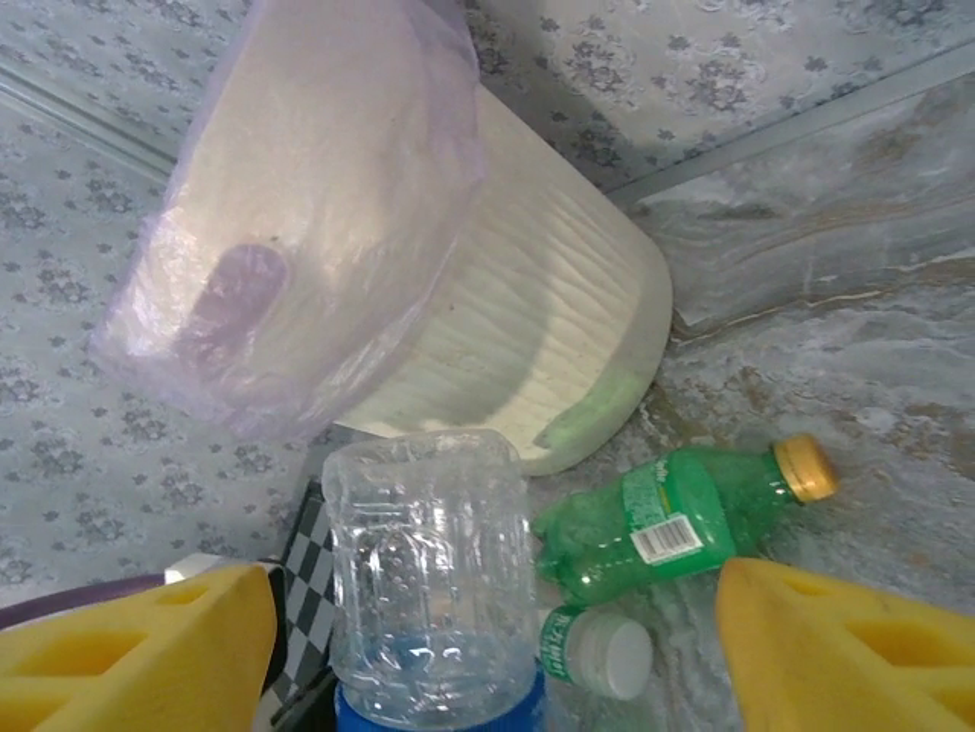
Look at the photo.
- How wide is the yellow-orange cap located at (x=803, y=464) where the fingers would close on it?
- 0.8 inches
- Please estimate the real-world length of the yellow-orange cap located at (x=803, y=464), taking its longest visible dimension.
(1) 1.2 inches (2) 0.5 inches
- 1
